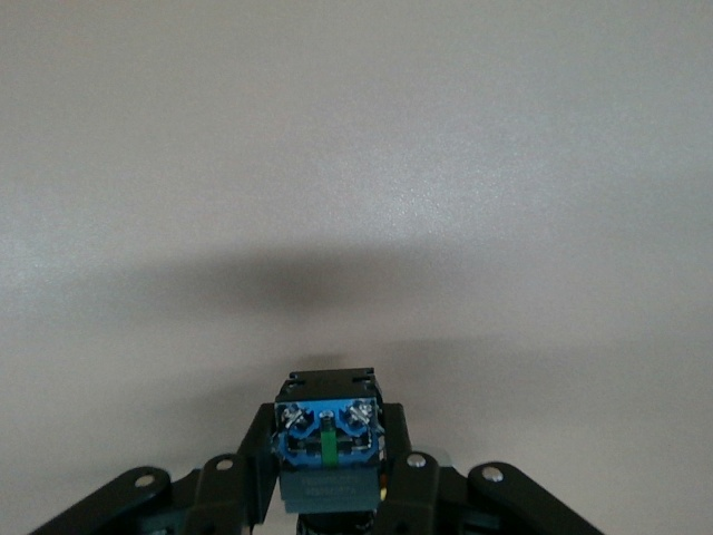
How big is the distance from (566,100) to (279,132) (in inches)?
4.91

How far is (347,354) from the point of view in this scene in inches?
7.67

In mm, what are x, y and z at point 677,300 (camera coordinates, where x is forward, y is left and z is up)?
(189, -141, -14)

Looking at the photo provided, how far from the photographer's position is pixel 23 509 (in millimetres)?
204

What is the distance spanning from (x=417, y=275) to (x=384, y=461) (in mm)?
82

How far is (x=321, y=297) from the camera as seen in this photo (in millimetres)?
193

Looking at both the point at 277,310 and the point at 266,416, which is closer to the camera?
the point at 266,416

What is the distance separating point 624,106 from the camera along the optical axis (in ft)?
0.602

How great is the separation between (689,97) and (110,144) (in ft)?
0.827

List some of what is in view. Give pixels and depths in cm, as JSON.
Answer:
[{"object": "button", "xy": [325, 447], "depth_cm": 13.3}]

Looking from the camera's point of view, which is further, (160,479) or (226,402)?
(226,402)

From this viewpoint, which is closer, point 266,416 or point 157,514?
point 157,514

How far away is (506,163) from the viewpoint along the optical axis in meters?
0.187

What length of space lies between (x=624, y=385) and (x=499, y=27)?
167mm

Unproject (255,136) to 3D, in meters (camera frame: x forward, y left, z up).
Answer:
(0.188, 0.045, 0.058)

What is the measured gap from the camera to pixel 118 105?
188 mm

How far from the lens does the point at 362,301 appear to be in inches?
7.58

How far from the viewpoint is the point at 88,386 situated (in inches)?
7.81
